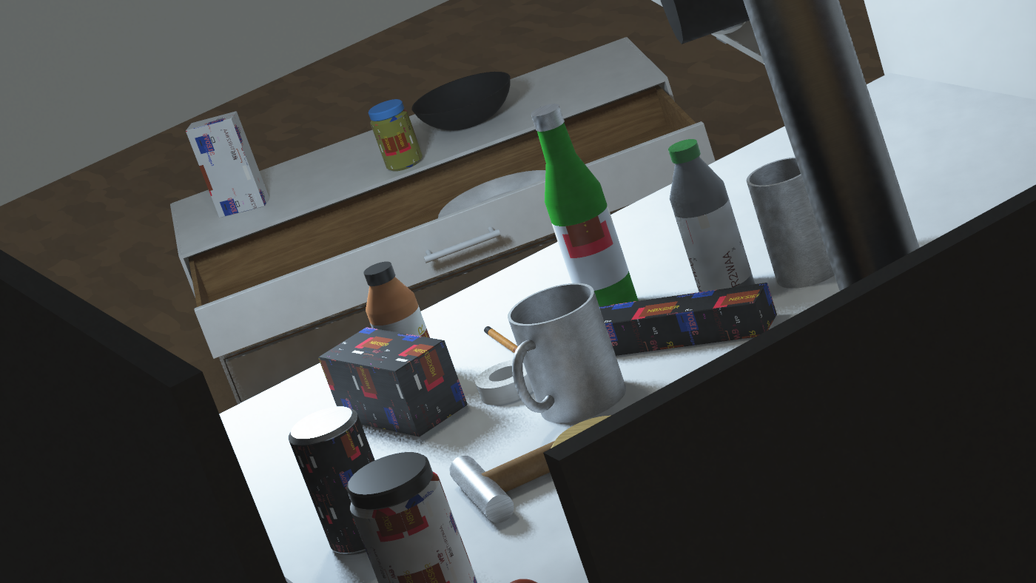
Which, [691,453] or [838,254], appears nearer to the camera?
[691,453]

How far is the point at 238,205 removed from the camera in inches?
165.85

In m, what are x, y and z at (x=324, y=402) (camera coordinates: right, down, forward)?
(-0.203, 0.116, 2.599)

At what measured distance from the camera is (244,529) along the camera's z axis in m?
1.380

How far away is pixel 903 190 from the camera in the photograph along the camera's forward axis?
2.629m

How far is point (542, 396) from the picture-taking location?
2362 millimetres

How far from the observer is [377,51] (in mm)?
6839

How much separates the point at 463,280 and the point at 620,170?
419 mm

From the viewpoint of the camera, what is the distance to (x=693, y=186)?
96.90 inches

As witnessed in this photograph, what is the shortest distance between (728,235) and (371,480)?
58.4 cm

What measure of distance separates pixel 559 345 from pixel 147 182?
4.173 metres

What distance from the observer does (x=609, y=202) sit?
392.2 cm

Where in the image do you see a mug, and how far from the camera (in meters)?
(564, 354), 2.330 meters

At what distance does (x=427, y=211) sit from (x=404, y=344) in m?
1.745

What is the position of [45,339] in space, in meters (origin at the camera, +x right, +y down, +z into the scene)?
(-0.302, 0.030, 1.583)

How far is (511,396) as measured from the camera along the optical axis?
8.018 feet

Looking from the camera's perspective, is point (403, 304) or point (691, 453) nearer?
point (691, 453)

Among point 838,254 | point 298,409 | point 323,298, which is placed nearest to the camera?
point 838,254
